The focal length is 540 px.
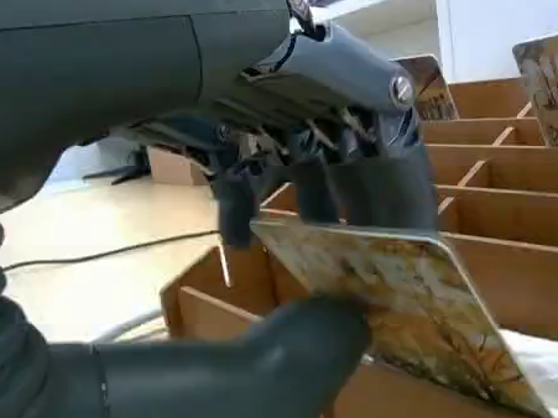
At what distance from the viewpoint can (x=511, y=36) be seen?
52.6 cm

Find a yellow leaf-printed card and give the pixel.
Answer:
(408, 311)

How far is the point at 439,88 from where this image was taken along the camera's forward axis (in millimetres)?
253

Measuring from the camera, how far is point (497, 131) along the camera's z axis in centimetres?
22.9

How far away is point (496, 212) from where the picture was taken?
0.181 m

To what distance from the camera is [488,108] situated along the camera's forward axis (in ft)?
0.859

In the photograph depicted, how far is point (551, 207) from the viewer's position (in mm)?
165
